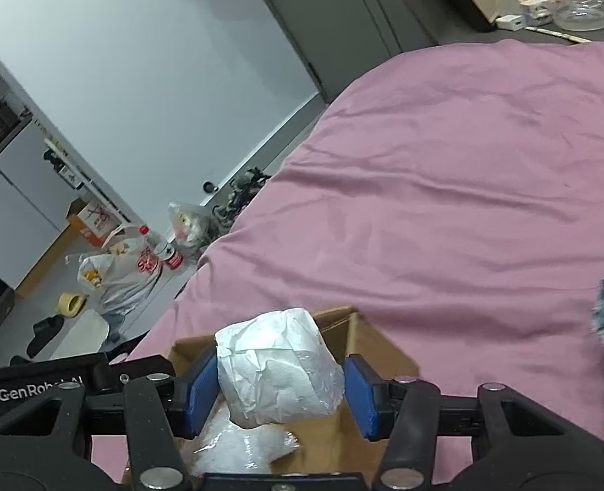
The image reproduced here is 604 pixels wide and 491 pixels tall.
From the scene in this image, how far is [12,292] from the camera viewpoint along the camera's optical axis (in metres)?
2.240

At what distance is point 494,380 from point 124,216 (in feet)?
4.921

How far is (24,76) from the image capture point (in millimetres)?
950

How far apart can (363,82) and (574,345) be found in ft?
1.622

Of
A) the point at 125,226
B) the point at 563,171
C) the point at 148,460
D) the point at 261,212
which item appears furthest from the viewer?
the point at 125,226

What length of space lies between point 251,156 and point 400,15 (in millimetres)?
746

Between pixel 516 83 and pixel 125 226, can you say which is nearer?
pixel 516 83

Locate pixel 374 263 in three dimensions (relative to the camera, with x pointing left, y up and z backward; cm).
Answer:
(-6.2, -1.5, -34.8)

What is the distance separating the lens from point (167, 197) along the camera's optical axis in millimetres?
1356

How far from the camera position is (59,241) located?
2.125m

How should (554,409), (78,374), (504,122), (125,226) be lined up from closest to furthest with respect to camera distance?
(78,374) → (554,409) → (504,122) → (125,226)

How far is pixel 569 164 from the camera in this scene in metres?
0.303

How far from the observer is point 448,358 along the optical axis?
255 millimetres

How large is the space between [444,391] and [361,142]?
0.323 metres

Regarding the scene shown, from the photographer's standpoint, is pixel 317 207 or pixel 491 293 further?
pixel 317 207

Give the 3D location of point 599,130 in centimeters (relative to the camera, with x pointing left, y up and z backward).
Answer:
(-28.4, 11.1, -30.5)

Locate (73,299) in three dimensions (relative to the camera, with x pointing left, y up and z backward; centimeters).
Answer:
(97.7, -22.7, -156.2)

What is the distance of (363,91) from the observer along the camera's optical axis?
0.566m

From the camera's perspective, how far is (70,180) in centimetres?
141.1

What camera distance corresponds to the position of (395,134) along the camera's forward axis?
1.498ft

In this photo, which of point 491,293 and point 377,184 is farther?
point 377,184

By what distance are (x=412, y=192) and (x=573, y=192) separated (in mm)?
153

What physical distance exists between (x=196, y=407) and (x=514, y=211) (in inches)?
11.67
